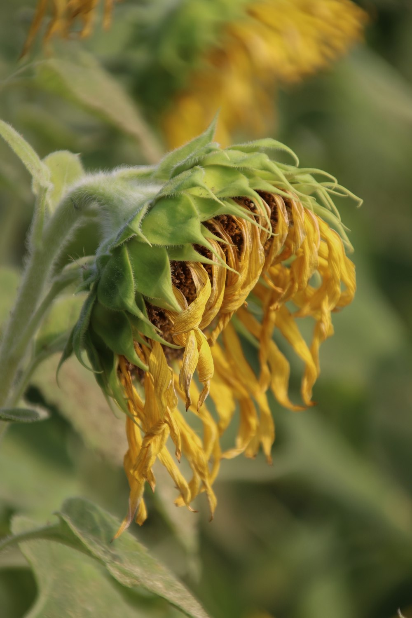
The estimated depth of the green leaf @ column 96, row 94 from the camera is 580 millimetres.
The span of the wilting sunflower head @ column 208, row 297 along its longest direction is 140 millimetres.
